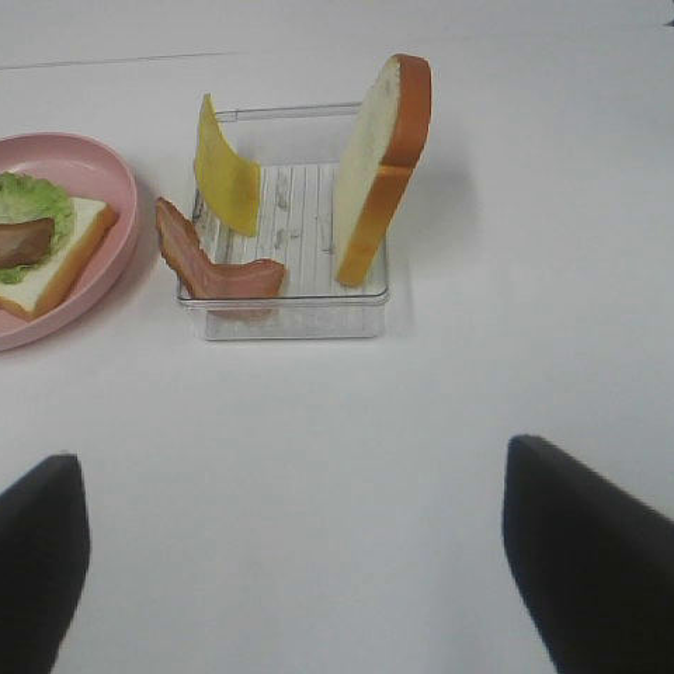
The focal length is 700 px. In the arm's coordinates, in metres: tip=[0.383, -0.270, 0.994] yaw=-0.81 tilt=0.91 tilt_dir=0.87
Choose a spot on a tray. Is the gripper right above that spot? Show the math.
Tray: at (284, 320)
Where the gripper would land: (342, 649)
Error right in the picture ≈ -0.027 m
Error up in the picture ≈ 0.189 m
Picture right, in the arm's axes = (cos(yaw), sin(yaw)) = (cos(-0.81), sin(-0.81)) = (0.689, -0.724)
Picture up, in the arm's axes = (-sin(yaw), cos(yaw)) = (0.724, 0.689)
Move = error right * picture right + error up * picture up = -0.027 * (0.689, -0.724) + 0.189 * (0.724, 0.689) = (0.118, 0.150) m
Target = tip + move = (0.383, -0.270) + (0.118, 0.150) = (0.501, -0.120) m
Distance to move = sqrt(0.118^2 + 0.150^2) = 0.191 m
Lined up (within 0.02 m)? 0.191 >= 0.02, so no
